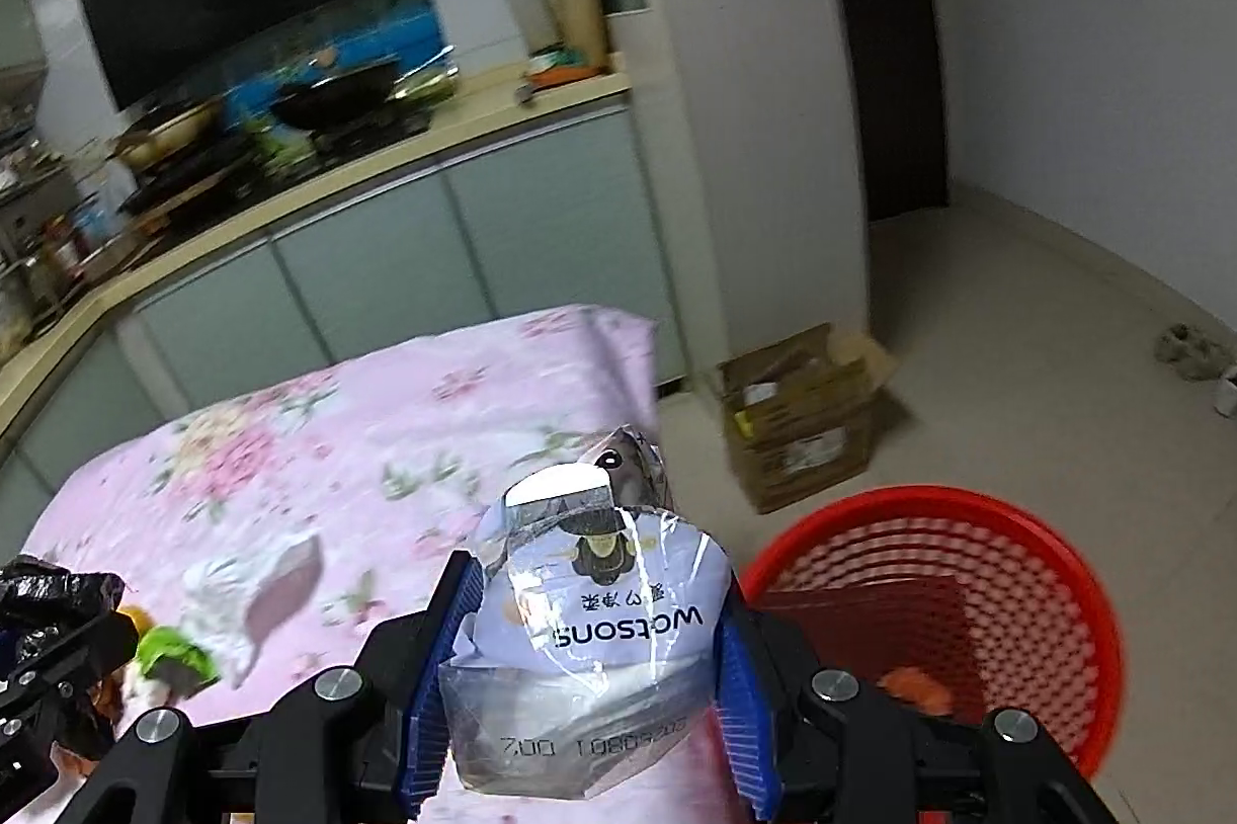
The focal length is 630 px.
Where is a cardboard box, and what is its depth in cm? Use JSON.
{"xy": [807, 416], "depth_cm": 105.1}
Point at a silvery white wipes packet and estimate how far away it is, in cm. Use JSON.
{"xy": [593, 644], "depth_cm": 9.2}
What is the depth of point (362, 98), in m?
1.163
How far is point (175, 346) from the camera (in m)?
1.114
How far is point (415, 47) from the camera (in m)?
1.374
